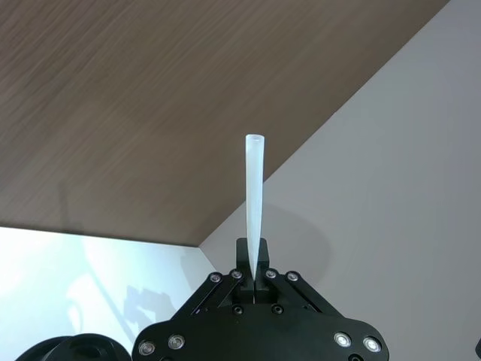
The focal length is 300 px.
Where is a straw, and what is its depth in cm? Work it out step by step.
Location: (255, 181)
Endpoints: (254, 134), (254, 279)
Size in pixels = 279 - 134 = 145 px
Actual size ~ 7.5 cm
Depth = focal length * actual size / size in pixels = 300 * 7.5 / 145 = 15.5 cm
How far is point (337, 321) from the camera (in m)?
0.122
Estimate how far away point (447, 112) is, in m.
0.606
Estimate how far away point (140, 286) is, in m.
0.478
